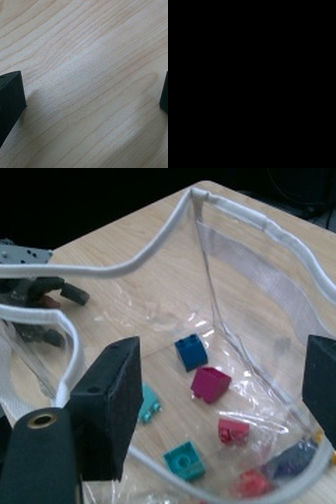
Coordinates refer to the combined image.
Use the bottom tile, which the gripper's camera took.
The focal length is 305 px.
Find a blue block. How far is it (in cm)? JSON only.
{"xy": [191, 352], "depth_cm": 38.0}
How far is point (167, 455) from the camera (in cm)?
30.4
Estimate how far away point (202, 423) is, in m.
0.345
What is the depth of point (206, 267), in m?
0.341
